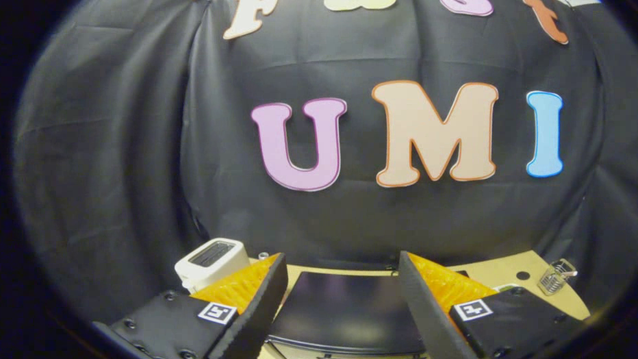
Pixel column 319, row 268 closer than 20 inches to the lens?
nope
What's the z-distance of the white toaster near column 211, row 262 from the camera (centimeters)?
50.2 centimeters
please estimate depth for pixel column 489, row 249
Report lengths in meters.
0.544 meters
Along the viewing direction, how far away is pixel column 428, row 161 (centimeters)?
53.8 centimeters
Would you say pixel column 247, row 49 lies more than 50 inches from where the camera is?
nope
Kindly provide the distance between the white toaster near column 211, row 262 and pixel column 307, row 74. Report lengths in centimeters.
64.8 centimeters
